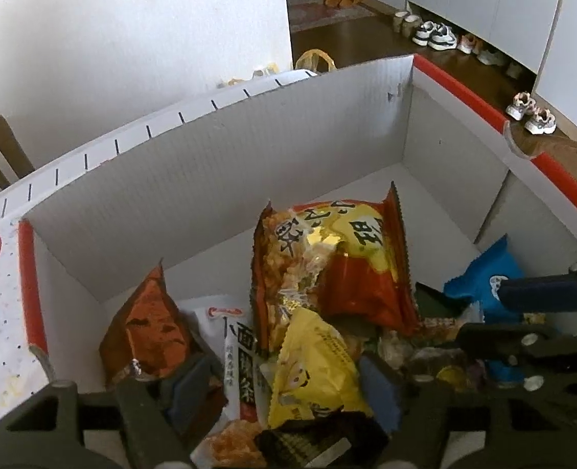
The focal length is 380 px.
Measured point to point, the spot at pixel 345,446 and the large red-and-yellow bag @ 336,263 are 92 mm apart.
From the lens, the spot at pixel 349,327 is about 205 mm away.
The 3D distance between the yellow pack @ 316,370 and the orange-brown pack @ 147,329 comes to 90 mm.
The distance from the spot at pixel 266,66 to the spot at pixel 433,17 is 1444 mm.
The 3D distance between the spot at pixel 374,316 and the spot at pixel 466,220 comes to 119 mm.
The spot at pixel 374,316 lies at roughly 197 mm from the camera.
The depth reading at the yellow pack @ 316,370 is 159 mm.
